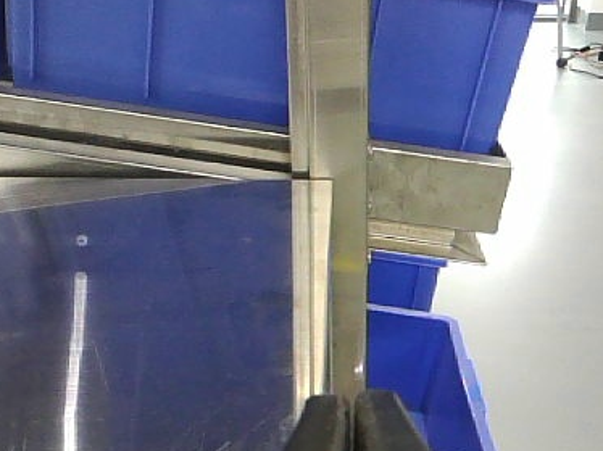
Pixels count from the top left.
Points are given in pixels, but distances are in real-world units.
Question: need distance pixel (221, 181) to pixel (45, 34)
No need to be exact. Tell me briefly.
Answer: Straight line: 22 cm.

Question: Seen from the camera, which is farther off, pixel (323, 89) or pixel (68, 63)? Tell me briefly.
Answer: Pixel (68, 63) is further away.

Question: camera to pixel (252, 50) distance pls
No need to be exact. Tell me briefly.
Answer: 71 cm or so.

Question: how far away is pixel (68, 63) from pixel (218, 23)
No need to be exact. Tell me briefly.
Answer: 14 cm

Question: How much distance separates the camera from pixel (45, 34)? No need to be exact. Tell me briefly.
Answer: It's roughly 72 cm from the lens.

